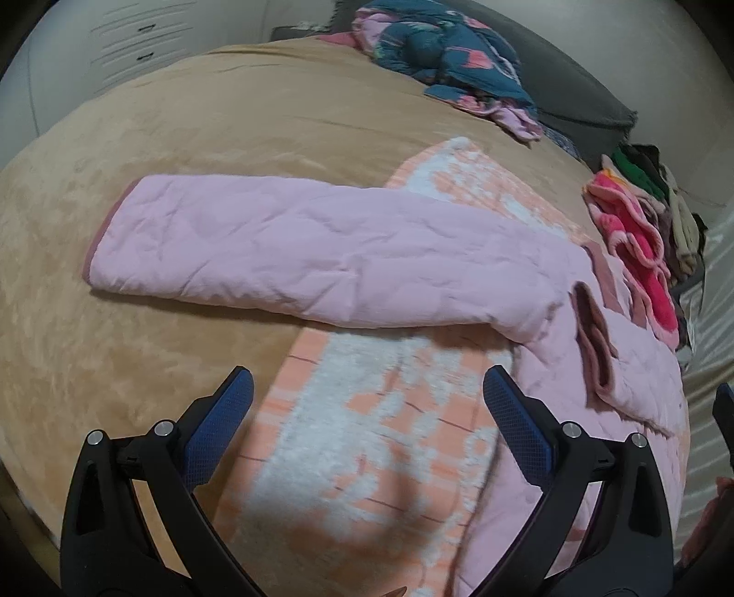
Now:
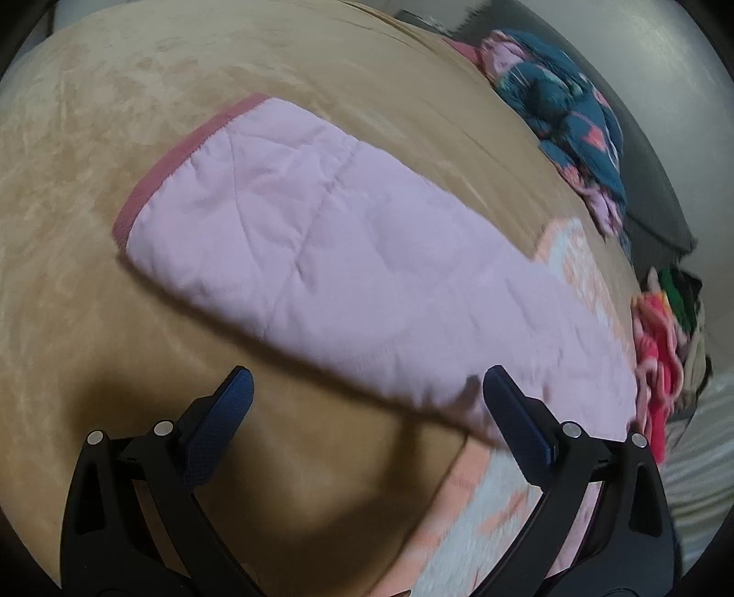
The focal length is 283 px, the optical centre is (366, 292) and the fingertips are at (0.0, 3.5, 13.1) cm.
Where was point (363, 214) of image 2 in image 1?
[191, 217]
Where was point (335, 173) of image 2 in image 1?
[177, 203]
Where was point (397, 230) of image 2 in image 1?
[210, 217]
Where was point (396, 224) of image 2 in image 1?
[210, 214]
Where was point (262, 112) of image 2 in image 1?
[136, 190]
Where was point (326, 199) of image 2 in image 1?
[171, 219]
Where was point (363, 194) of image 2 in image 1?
[192, 208]
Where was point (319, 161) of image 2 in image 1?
[168, 202]
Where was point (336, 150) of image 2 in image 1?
[178, 191]
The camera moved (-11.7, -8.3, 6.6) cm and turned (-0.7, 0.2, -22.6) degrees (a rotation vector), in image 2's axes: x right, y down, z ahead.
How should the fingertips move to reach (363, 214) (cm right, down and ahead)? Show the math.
In image 1: (191, 217)
Lens distortion: too large to triangulate
Depth: about 14.1 cm
Right of the camera = (x - centre x) * depth / focal length = (363 - 366) * 14.1 / 283 = -0.1 cm
Down from the camera = (y - centre y) * depth / focal length = (214 - 292) * 14.1 / 283 = -3.9 cm
Offset = (right, down, depth) - fingertips = (-0.1, -3.9, 14.1) - (0.0, 3.5, 13.1) = (-0.1, -7.4, 1.0) cm
Is that point where the fingertips would close? no
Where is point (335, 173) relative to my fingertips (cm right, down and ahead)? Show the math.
In image 1: (177, 203)
Lens distortion: too large to triangulate
Depth: about 14.7 cm
Right of the camera: about -1.7 cm
Down from the camera: about -6.6 cm
Offset = (right, down, depth) - fingertips = (-1.7, -6.6, 14.7) - (0.0, 3.5, 13.1) = (-1.7, -10.1, 1.6) cm
Is that point where the fingertips would close? no
